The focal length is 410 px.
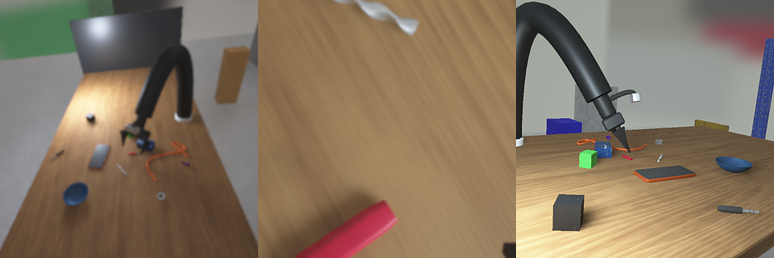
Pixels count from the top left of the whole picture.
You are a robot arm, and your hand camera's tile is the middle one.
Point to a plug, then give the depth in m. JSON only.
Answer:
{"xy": [338, 246], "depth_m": 0.147}

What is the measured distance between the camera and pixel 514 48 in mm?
185

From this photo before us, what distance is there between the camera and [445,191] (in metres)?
0.167

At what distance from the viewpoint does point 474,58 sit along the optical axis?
179 mm

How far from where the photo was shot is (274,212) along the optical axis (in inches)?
5.81

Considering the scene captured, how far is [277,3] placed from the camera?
160 millimetres
